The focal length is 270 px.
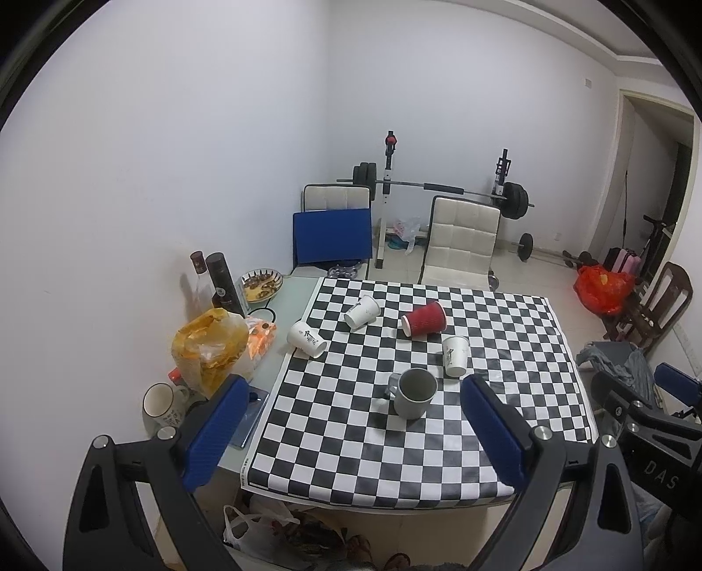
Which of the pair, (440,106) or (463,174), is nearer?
(440,106)

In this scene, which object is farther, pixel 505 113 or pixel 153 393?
pixel 505 113

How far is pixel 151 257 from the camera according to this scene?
1.632 feet

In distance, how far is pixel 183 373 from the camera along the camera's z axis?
1.470 ft

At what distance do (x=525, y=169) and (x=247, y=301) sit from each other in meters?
2.639

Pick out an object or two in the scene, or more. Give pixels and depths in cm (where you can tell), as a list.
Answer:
- yellow bag [209, 347]: 42.9 cm
- snack bowl [262, 284]: 91.0 cm
- checkered cloth [505, 352]: 69.6 cm
- red ribbed paper cup [424, 319]: 71.6 cm
- white mug [161, 402]: 49.3 cm
- grey mug [413, 392]

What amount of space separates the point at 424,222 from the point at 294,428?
2.338 m

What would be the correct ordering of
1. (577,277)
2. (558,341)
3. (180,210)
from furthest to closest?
1. (577,277)
2. (558,341)
3. (180,210)

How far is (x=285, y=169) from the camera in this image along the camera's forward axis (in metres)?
1.229

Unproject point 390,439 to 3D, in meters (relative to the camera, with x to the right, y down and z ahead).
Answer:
(0.082, 0.308, 0.527)

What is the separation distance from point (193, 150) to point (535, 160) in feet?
9.011

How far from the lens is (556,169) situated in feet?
6.238

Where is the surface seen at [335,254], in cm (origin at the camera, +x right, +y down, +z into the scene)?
(-10.0, -24.9, 153.8)

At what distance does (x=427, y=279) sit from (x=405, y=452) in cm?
109.8

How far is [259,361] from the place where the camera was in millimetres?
674

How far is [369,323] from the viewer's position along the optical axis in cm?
79.4

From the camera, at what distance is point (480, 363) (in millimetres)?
672

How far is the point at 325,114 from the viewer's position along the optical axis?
5.654ft
